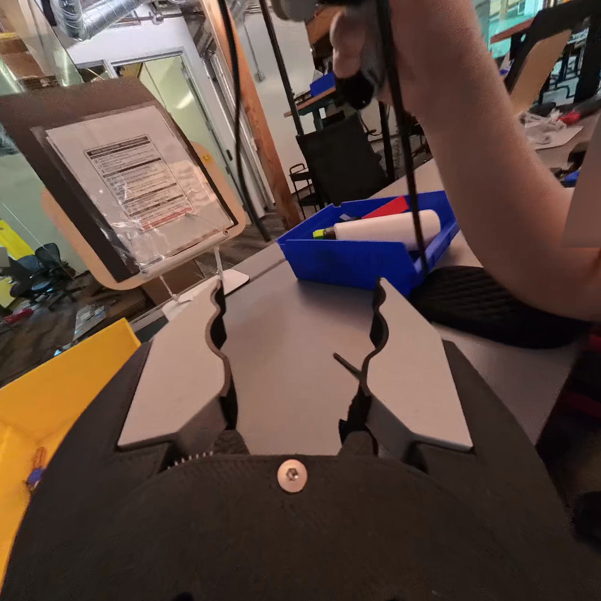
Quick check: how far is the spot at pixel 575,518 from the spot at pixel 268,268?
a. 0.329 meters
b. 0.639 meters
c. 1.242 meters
b. 0.639 meters
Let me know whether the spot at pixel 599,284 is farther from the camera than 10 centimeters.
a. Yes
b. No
a. Yes
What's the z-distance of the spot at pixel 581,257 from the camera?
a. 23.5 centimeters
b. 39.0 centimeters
a. 23.5 centimeters
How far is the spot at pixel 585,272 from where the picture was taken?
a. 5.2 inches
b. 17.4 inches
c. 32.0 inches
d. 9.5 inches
d. 9.5 inches
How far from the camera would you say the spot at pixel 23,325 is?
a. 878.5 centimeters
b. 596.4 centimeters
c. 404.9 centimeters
c. 404.9 centimeters
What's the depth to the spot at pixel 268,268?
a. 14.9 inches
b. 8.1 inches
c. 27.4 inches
c. 27.4 inches
